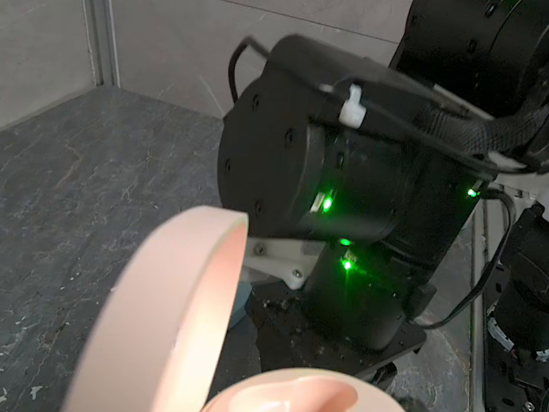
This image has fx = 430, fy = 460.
### Along the viewing direction, how far away is point (x=324, y=27) (metres)? Just the number.
0.679

### Depth of point (x=132, y=120) from the viewer (metres)? Just the number.
0.744

### Tell me how far into the scene point (x=59, y=35) sits, measured from the camera. Give it in metres. Just the number.
0.764

